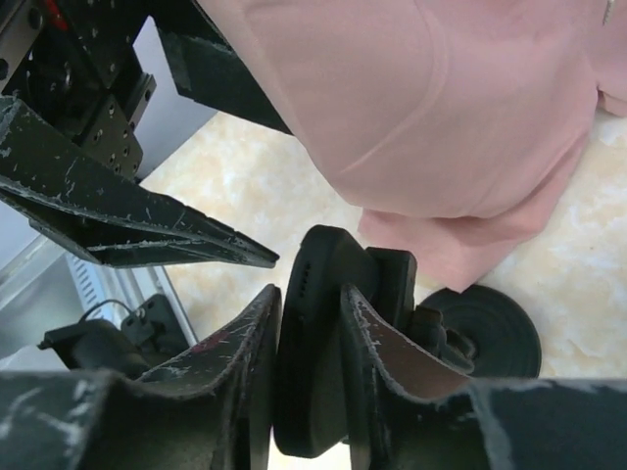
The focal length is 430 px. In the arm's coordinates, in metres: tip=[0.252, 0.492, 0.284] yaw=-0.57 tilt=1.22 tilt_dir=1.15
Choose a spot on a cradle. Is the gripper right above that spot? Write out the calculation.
Cradle: pixel (393, 284)
Going straight down, the gripper lands at: (310, 296)
Offset right in the picture ≈ 0.021 m
Offset up in the picture ≈ 0.012 m
Picture right, in the arm's axes = (cos(yaw), sin(yaw)) = (cos(-0.57), sin(-0.57)) = (0.842, -0.540)
Picture up, in the arm's axes = (-sin(yaw), cos(yaw)) = (0.540, 0.842)
Move = offset right × picture right + offset up × picture up = 0.021 × (0.842, -0.540) + 0.012 × (0.540, 0.842) = (0.024, -0.001) m
Goal = tip + move = (0.252, 0.492) + (0.024, -0.001) = (0.276, 0.491) m
Distance to move = √(0.024² + (-0.001)²) = 0.024 m
Lined up (within 0.02 m)? 0.024 ≥ 0.02, so no
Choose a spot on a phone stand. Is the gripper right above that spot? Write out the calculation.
Phone stand: pixel (484, 328)
Going straight down, the gripper lands at: (310, 296)
Offset right in the picture ≈ 0.057 m
Offset up in the picture ≈ 0.014 m, after correcting for the viewing angle (in raw pixels, the point is below the landing spot)
Picture right, in the arm's axes = (cos(yaw), sin(yaw)) = (cos(-0.57), sin(-0.57)) = (0.842, -0.540)
Picture up, in the arm's axes = (-sin(yaw), cos(yaw)) = (0.540, 0.842)
Move = offset right × picture right + offset up × picture up = 0.057 × (0.842, -0.540) + 0.014 × (0.540, 0.842) = (0.056, -0.019) m
Goal = tip + move = (0.252, 0.492) + (0.056, -0.019) = (0.308, 0.473) m
Distance to move = √(0.056² + (-0.019)²) = 0.059 m
Lined up (within 0.02 m)? 0.059 ≥ 0.02, so no
